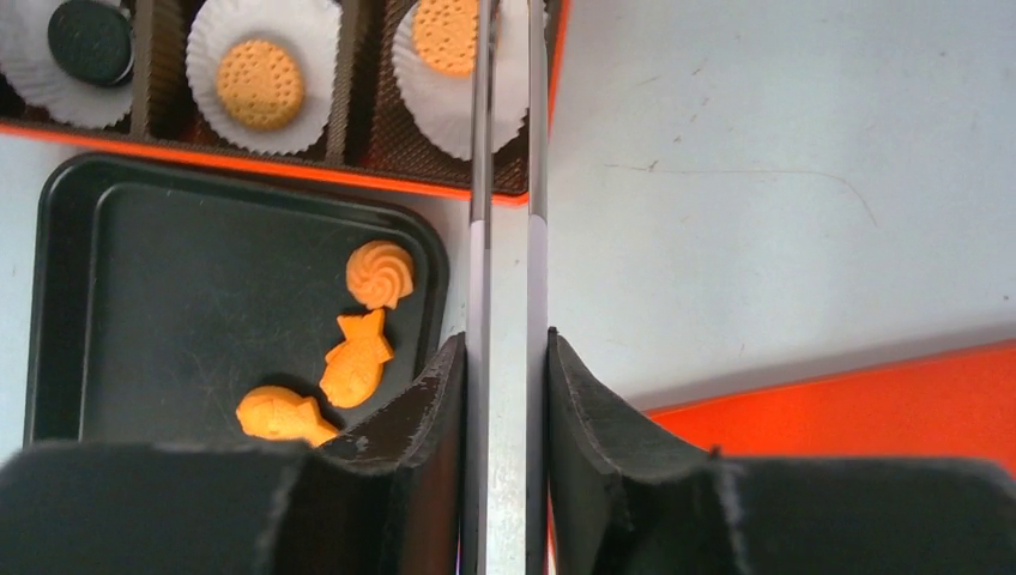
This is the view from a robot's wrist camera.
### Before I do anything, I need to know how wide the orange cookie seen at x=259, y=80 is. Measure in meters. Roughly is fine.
That'd be about 0.05 metres.

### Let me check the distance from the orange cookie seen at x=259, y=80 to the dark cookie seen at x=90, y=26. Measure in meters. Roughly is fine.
Close to 0.10 metres.

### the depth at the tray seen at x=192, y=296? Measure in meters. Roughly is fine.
0.32 metres, roughly.

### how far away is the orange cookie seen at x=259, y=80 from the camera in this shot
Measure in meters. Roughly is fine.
0.29 metres.

